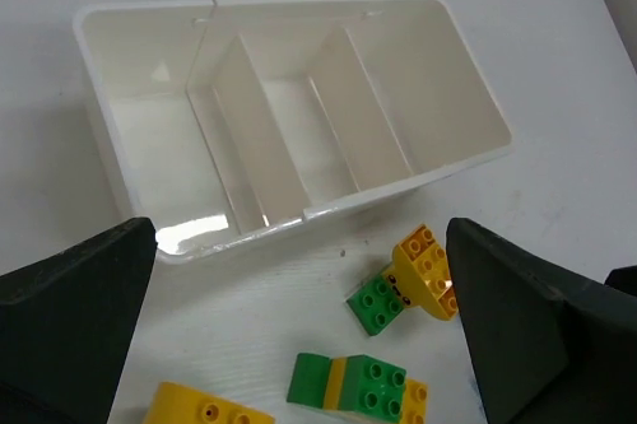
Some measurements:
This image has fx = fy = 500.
> If the goal is alignment with the small green brick near column 376, row 307, is the correct sideways move for the gripper right or left?
right
> The white tray near column 251, row 117 is where the small green brick near column 376, row 307 has to end up. Which way does it move, left or right?
left
> The white tray near column 251, row 117 remains still. In the picture, must the small green brick near column 376, row 307 travel down or up to get to it?
up
> Is advancing the gripper 4 centimetres enough to take its fingertips past the small green brick near column 376, row 307? Return a boolean.
False
